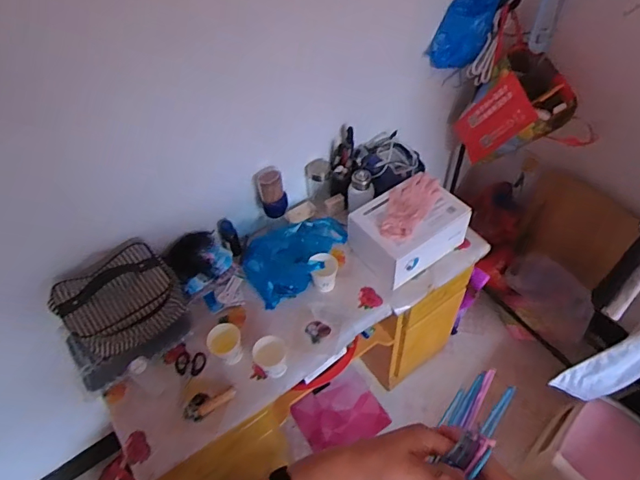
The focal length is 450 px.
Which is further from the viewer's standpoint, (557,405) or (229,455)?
(557,405)

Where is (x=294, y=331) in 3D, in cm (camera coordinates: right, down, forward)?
(-5.8, 21.3, 105.4)

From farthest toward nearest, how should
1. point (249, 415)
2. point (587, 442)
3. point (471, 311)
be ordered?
point (471, 311), point (587, 442), point (249, 415)

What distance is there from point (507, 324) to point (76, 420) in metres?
1.438

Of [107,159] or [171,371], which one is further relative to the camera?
[171,371]

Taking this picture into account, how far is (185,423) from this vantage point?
36.70 inches

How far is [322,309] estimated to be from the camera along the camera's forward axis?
1069 millimetres

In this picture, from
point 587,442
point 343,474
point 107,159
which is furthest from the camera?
point 587,442

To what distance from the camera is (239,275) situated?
3.670ft

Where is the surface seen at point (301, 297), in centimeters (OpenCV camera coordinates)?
(-4.3, 14.0, 109.9)

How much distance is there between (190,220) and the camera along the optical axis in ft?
3.578

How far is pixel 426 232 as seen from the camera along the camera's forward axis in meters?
1.053

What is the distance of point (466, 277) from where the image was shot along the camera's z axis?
1.235 metres

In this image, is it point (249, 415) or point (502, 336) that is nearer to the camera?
point (249, 415)

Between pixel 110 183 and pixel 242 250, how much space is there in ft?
1.395

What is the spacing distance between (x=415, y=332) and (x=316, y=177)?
0.527m

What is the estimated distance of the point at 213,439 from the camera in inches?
36.79

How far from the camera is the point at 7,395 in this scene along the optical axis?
40.46 inches

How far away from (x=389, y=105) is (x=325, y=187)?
14.71 inches

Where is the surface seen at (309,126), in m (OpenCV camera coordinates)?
(-0.026, -0.301, 1.207)

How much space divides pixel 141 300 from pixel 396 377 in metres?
0.887

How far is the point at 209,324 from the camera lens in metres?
1.062

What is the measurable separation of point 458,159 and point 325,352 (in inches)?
36.18
